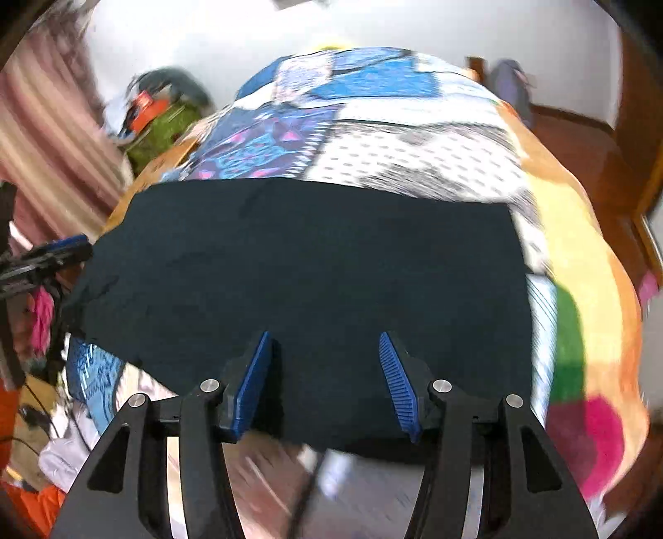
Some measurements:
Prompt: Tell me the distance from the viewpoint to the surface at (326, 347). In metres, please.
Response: 0.127

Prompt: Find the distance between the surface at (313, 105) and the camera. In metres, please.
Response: 0.355

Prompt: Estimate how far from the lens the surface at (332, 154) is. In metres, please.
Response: 0.271

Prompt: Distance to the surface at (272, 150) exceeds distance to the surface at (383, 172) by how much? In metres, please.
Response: 0.073

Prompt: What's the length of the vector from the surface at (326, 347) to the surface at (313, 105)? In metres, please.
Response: 0.390

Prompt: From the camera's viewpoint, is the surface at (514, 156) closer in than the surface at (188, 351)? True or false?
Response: False

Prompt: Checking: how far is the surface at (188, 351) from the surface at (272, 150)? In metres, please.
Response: 0.274

